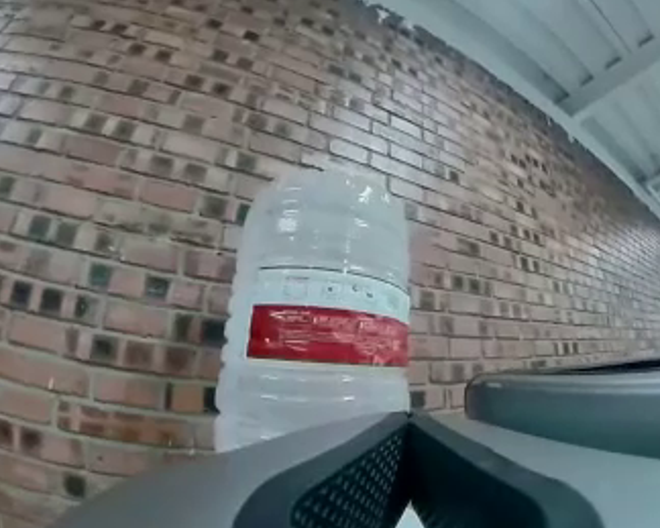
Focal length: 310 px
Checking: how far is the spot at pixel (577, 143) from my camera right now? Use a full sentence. The spot at pixel (577, 143) has a depth from the camera of 144.0cm.
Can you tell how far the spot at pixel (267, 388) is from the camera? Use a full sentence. Looking through the camera, the spot at pixel (267, 388) is about 30.3cm away.
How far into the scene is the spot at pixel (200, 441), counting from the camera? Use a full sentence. The range from the camera to the spot at pixel (200, 441) is 50.4cm.
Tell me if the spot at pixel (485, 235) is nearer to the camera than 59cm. no
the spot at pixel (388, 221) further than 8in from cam yes
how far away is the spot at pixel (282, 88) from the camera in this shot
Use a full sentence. The spot at pixel (282, 88) has a depth from the camera of 76.3cm.
